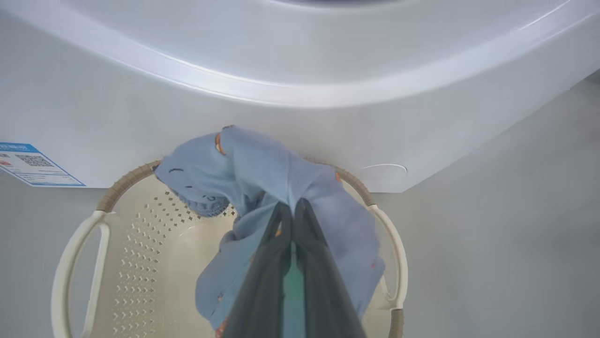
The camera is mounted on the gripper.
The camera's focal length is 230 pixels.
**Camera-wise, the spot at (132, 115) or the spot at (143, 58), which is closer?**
the spot at (143, 58)

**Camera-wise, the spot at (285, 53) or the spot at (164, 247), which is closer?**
the spot at (285, 53)

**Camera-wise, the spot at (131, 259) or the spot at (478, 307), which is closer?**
the spot at (131, 259)

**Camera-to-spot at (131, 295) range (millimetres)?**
about 260 millimeters

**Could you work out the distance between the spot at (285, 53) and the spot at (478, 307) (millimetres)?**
about 525 millimeters

